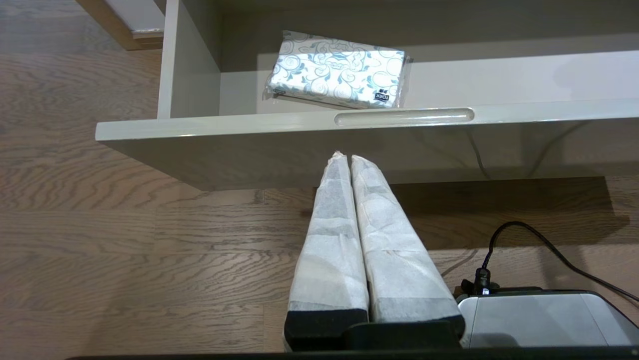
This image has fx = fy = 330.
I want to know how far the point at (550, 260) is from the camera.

Roughly 0.822 meters.

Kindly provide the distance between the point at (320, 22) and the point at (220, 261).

Roughly 0.627 meters.

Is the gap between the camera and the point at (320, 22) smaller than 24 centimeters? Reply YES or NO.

NO.

